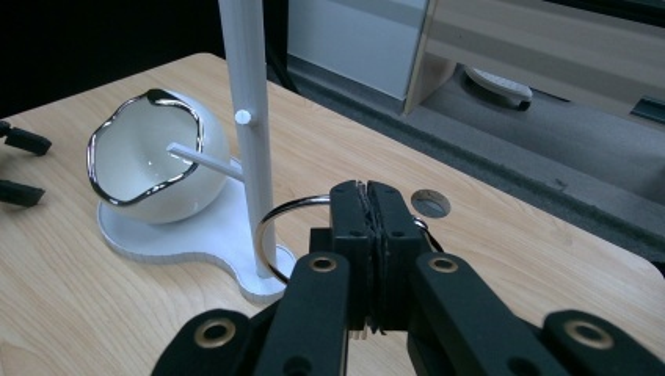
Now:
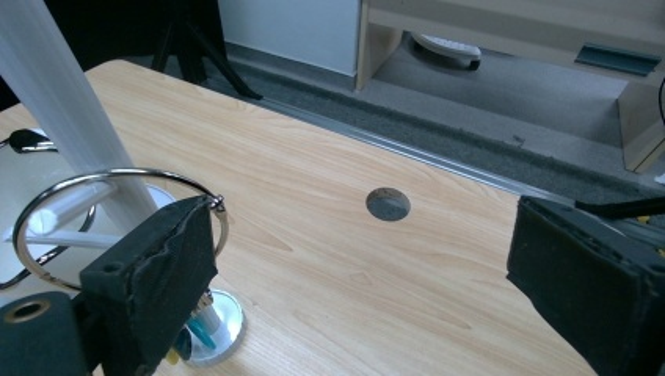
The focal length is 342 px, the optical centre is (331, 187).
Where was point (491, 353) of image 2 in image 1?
hidden
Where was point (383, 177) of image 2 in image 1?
[428, 181]
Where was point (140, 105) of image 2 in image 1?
[222, 92]
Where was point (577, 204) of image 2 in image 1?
hidden
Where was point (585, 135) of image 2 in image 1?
[634, 190]
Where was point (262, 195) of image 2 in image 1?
[320, 178]
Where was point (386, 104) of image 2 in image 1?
[431, 130]
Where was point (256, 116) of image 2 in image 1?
[320, 114]
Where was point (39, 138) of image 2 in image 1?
[168, 96]
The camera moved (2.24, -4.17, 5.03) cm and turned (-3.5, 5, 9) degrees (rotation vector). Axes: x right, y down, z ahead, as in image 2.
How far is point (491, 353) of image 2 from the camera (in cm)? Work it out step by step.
In image 1: hidden, so can't triangulate
Depth by eye ≈ 27.6 cm
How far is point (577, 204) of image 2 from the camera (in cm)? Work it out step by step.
In image 1: hidden, so can't triangulate
Depth by eye ≈ 118.9 cm
